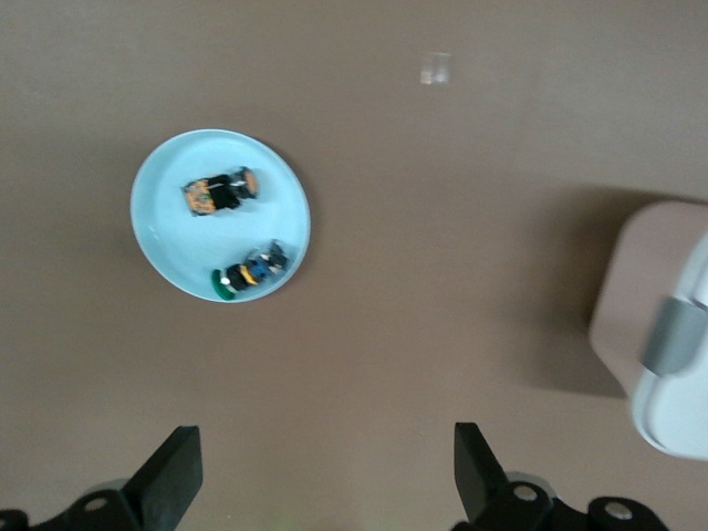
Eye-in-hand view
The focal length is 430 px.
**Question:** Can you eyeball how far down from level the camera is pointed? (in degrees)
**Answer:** 72°

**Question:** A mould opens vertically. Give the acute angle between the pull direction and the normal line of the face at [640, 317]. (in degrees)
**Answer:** 75°

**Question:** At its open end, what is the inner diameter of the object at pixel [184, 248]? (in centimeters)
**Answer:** 18 centimeters

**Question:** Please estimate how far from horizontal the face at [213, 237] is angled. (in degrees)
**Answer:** 1°

